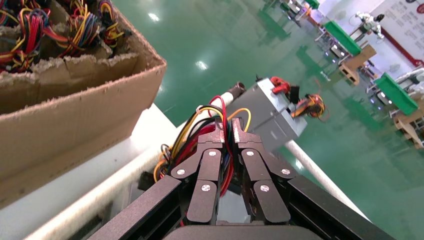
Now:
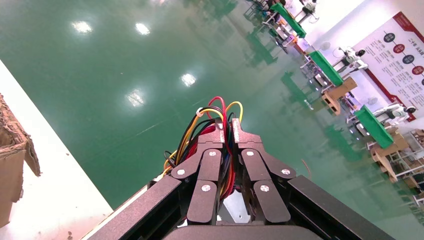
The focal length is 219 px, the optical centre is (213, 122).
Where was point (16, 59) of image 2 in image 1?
hidden
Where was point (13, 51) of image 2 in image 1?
hidden
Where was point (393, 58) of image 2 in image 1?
[417, 20]
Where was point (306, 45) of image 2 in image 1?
[320, 16]
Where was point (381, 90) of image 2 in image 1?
[404, 56]
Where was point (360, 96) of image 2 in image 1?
[381, 64]
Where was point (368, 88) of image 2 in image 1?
[389, 54]
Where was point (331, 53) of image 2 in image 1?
[347, 21]
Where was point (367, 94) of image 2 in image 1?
[389, 61]
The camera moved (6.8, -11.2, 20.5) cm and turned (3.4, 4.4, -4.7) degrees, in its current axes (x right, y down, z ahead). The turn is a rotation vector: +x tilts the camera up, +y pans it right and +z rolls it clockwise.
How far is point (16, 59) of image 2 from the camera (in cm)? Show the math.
In image 1: hidden, so can't triangulate
Depth ~ 120.9 cm
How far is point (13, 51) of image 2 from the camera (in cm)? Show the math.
In image 1: hidden, so can't triangulate
Depth ~ 122.4 cm
